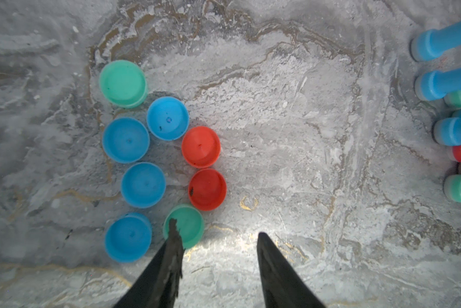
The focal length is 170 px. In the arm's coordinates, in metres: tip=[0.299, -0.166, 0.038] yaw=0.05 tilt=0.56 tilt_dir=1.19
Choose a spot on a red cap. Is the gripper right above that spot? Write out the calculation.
Red cap: at (206, 191)
Where the gripper would land: (209, 221)
Error right in the image ≈ -0.002 m
Error up in the image ≈ 0.021 m
Image right, in the arm's axes = (cos(yaw), sin(yaw)) = (cos(0.05), sin(0.05)) = (0.999, 0.050)
Image up, in the arm's axes = (-sin(yaw), cos(yaw)) = (-0.050, 0.999)
Move = error right × image right + error up × image up = -0.002 × (0.999, 0.050) + 0.021 × (-0.050, 0.999) = (-0.003, 0.021) m
Target = tip + move = (0.299, -0.166) + (-0.003, 0.021) = (0.296, -0.145) m
Distance to move = √((-0.003)² + 0.021²) = 0.021 m
Lined up (within 0.02 m)? 0.021 ≥ 0.02, so no
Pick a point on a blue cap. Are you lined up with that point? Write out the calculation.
Blue cap: at (128, 236)
Where the gripper would land: (209, 221)
Error right in the image ≈ -0.052 m
Error up in the image ≈ -0.002 m
Image right, in the arm's axes = (cos(yaw), sin(yaw)) = (cos(0.05), sin(0.05)) = (0.999, 0.050)
Image up, in the arm's axes = (-sin(yaw), cos(yaw)) = (-0.050, 0.999)
Move = error right × image right + error up × image up = -0.052 × (0.999, 0.050) + (-0.002) × (-0.050, 0.999) = (-0.052, -0.005) m
Target = tip + move = (0.299, -0.166) + (-0.052, -0.005) = (0.247, -0.171) m
Distance to move = √((-0.052)² + (-0.005)²) = 0.052 m
Lined up (within 0.02 m)? 0.052 ≥ 0.02, so no
